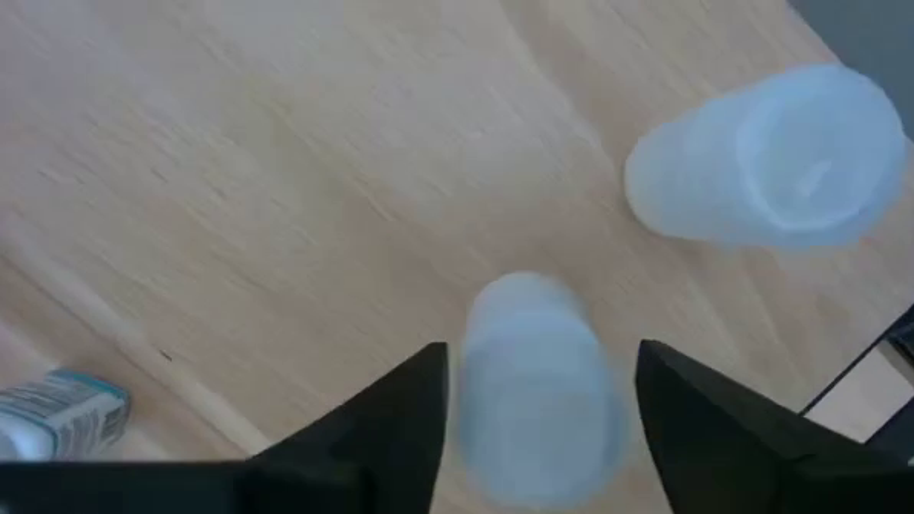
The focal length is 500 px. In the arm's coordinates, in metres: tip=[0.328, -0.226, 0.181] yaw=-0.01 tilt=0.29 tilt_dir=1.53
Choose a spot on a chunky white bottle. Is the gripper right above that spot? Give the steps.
Chunky white bottle: pixel (540, 430)
Spot straight below the gripper: (543, 364)
Error right in the image ~ -0.003 m
Error up in the image ~ -0.007 m
Image right, in the arm's axes = (cos(yaw), sin(yaw)) = (cos(-0.01), sin(-0.01)) = (1.000, -0.010)
Image up, in the arm's axes = (-sin(yaw), cos(yaw)) = (0.010, 1.000)
Move = error right * image right + error up * image up = -0.003 * (1.000, -0.010) + (-0.007) * (0.010, 1.000) = (-0.003, -0.007) m
Goal = tip + move = (0.328, -0.226) + (-0.003, -0.007) = (0.325, -0.233) m
Length of the move = sqrt((-0.003)**2 + (-0.007)**2) = 0.008 m
Lined up (within 0.02 m)? 0.008 < 0.02, so yes
